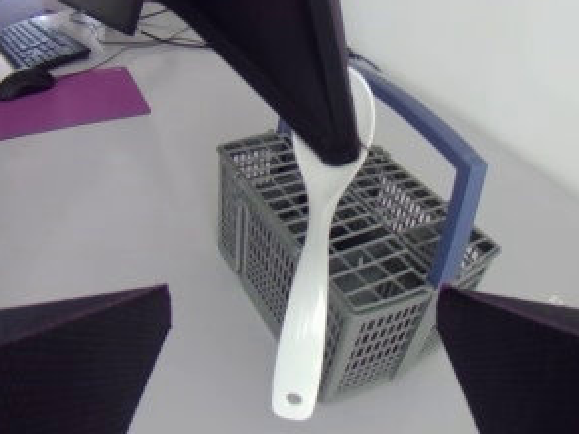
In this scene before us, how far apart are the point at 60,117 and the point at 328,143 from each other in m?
0.661

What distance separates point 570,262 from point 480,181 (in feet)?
1.226

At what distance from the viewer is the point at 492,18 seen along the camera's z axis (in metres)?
0.718

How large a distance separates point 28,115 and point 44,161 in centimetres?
16.2

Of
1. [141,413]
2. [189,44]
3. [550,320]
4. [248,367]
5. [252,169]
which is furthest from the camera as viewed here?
[189,44]

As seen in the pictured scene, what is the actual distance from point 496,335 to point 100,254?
1.420ft

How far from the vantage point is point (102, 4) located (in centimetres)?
94.9

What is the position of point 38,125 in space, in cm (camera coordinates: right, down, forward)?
(-40.3, -13.8, 63.2)

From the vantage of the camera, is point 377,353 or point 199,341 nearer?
point 377,353

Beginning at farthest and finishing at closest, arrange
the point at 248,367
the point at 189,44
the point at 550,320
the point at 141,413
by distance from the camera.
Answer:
the point at 189,44, the point at 248,367, the point at 141,413, the point at 550,320

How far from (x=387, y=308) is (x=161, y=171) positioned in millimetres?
399

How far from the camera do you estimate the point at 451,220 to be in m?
0.258

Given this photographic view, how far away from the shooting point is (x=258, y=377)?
1.153ft

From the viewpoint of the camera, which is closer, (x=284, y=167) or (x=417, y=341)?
(x=417, y=341)

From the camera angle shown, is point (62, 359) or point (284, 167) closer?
point (62, 359)

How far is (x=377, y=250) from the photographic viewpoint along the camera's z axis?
315 mm

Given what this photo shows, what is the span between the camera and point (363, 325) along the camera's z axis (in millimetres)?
273

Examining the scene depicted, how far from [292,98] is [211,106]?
2.140 feet

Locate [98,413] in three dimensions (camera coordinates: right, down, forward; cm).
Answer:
(-3.5, 3.6, 7.1)

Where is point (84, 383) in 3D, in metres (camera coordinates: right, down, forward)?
(-0.035, 0.029, 0.068)

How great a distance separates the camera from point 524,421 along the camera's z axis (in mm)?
63

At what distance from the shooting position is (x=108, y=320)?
7.7 cm

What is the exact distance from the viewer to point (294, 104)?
13.6cm
